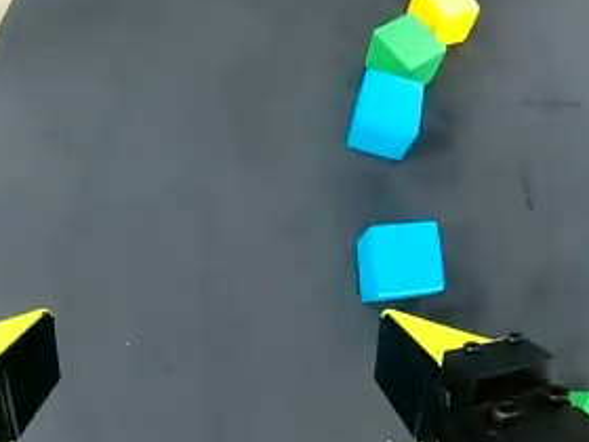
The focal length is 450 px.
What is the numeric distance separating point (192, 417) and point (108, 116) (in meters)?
0.161

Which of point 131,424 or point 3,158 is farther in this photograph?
point 3,158

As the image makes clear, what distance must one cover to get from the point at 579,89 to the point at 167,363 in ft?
0.973

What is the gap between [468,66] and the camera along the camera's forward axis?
245mm

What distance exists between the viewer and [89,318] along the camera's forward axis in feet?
0.624

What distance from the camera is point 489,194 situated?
22.1cm

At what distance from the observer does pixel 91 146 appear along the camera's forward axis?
21.5 centimetres

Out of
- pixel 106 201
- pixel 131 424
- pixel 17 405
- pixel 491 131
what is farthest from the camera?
pixel 491 131

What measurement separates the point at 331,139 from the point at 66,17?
0.189m

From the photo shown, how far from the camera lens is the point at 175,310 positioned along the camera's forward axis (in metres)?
0.195

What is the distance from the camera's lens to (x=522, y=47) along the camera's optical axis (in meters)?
0.254

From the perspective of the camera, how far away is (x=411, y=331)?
96mm

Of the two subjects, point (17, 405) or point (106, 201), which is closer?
point (17, 405)

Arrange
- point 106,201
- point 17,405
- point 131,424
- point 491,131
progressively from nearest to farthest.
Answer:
point 17,405
point 131,424
point 106,201
point 491,131

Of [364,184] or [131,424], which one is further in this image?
[364,184]

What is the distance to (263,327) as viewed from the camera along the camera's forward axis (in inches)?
7.71

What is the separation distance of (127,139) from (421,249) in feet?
0.507

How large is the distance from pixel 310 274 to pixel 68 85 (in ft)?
0.566

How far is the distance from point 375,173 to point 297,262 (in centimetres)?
5.9

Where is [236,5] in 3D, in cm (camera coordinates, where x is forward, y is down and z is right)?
(24.7, -13.1, -3.3)

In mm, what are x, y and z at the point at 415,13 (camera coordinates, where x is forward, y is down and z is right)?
(244, -123, 78)

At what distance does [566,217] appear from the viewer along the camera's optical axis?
0.220 m

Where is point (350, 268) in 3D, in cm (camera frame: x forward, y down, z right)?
(20.6, 2.2, 2.6)
